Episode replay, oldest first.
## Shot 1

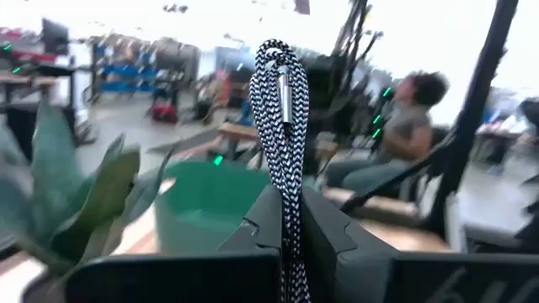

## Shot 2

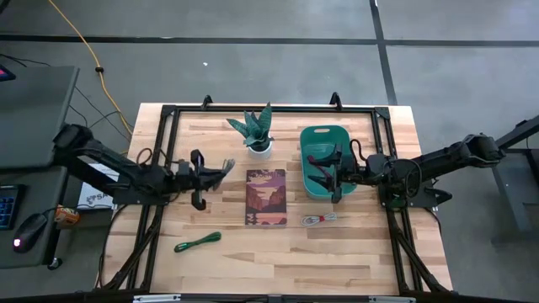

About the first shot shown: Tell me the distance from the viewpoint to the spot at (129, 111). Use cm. 514.6cm.
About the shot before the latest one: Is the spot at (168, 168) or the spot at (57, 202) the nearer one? The spot at (57, 202).
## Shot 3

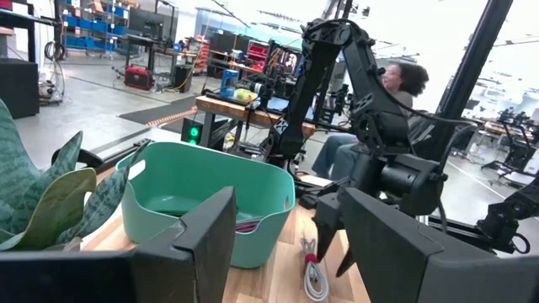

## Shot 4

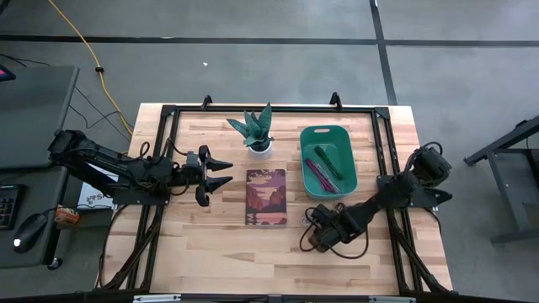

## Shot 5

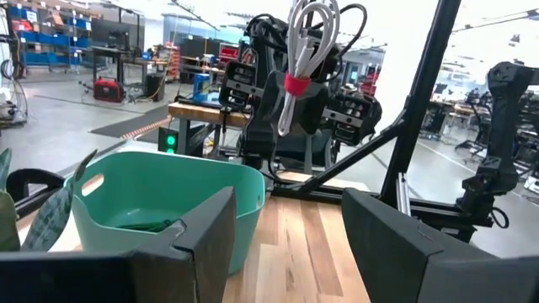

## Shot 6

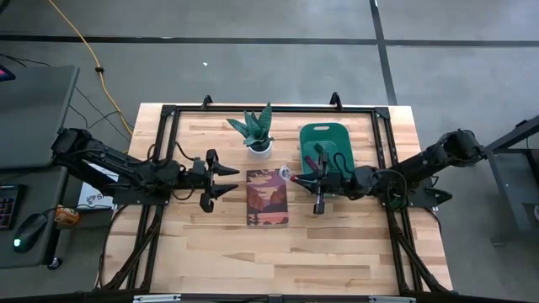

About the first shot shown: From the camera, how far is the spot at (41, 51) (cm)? 330.3cm.
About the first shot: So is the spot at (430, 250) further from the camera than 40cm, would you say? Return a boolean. True
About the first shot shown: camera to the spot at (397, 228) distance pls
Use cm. 68.4cm.
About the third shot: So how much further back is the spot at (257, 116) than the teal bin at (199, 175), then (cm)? 112.6cm.
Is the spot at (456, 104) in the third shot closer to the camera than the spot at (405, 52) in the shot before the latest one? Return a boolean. True
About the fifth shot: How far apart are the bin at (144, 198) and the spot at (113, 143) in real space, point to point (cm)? 297.8cm.
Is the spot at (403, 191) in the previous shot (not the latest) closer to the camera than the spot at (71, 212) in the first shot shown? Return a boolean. False
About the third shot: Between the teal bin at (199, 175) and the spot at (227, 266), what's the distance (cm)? 48.7cm.
